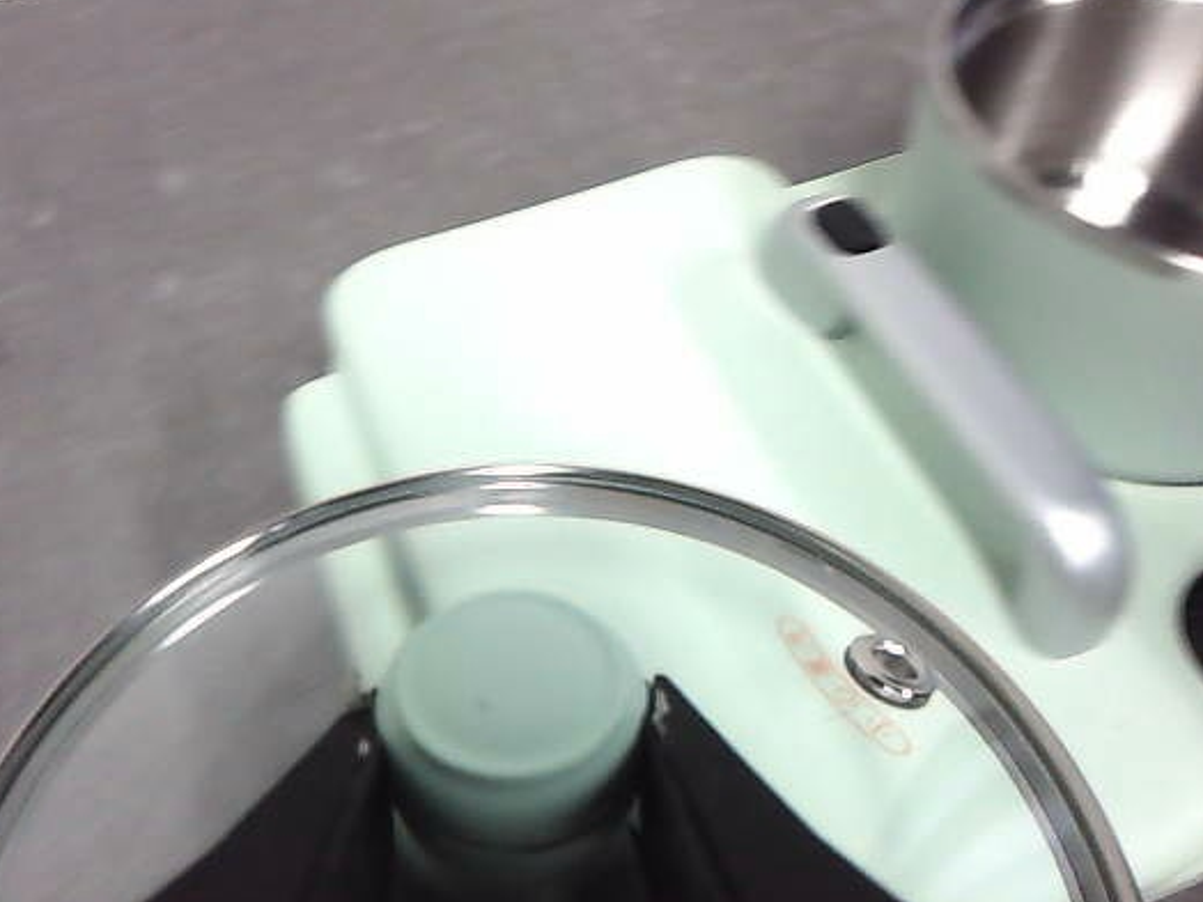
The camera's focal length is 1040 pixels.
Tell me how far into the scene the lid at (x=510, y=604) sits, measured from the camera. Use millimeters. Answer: The camera is 114 mm from the lid at (x=510, y=604).
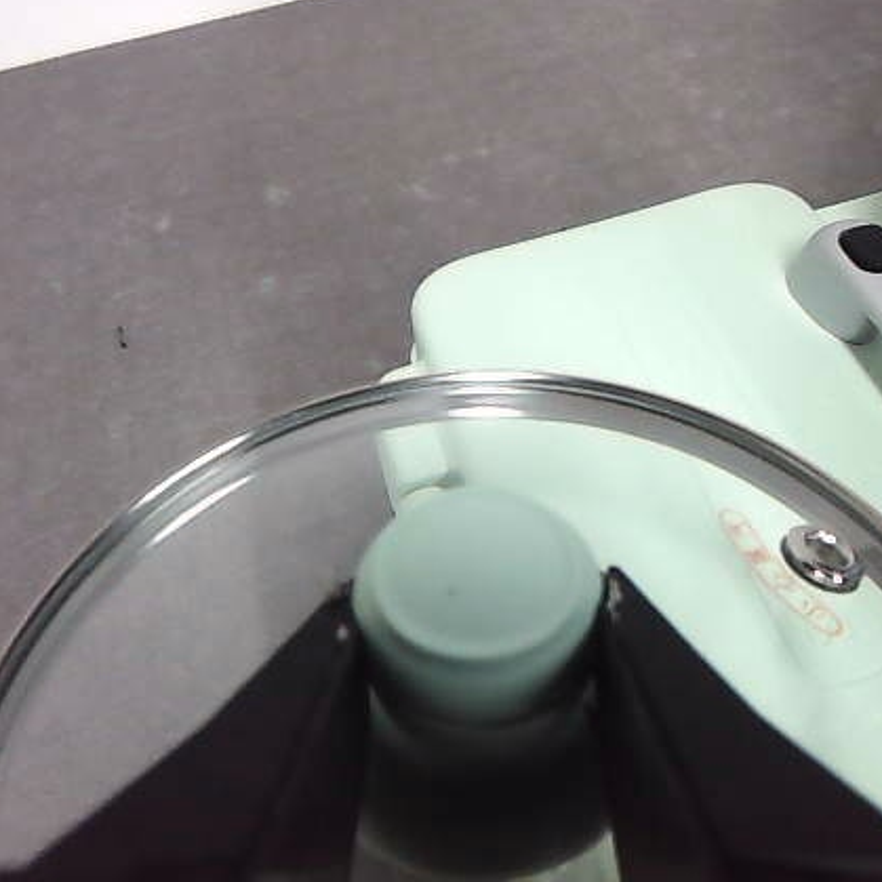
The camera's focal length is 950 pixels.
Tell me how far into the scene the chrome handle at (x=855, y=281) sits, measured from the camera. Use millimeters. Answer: The camera is 301 mm from the chrome handle at (x=855, y=281).
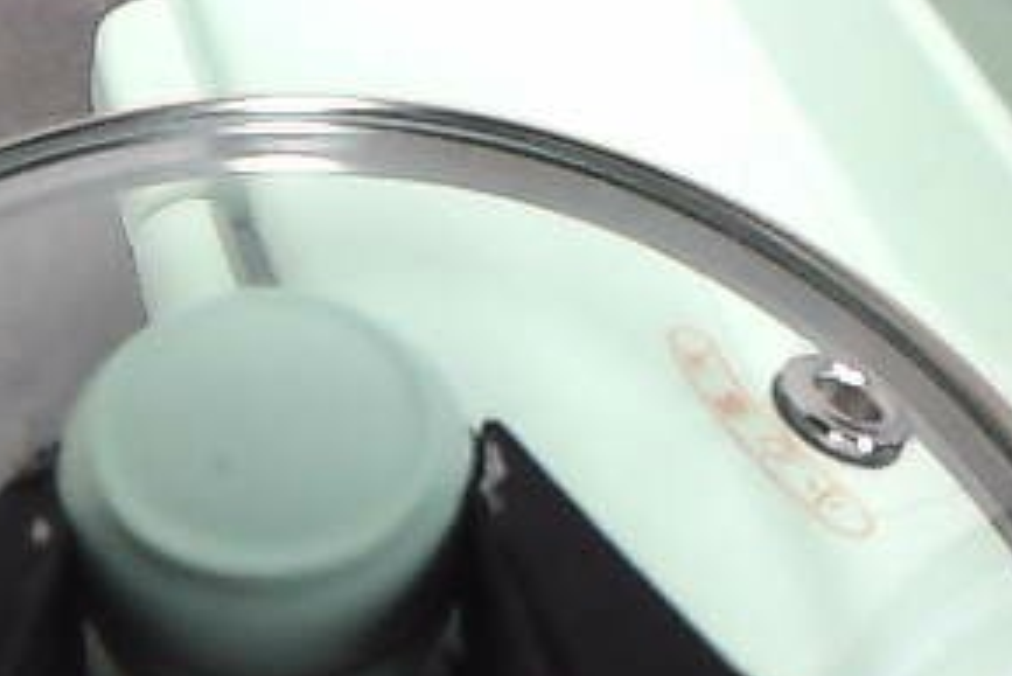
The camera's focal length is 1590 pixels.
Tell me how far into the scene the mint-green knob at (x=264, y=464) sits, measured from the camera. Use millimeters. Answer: The camera is 110 mm from the mint-green knob at (x=264, y=464).
